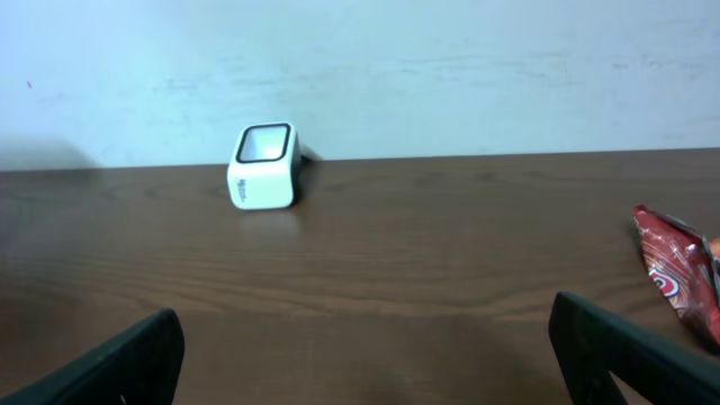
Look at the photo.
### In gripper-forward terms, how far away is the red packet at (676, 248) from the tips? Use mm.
~211 mm

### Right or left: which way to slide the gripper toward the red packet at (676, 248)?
Right

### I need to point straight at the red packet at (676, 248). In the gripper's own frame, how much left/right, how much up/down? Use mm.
Right by 289 mm and down by 104 mm

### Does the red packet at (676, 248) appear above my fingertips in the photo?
Yes

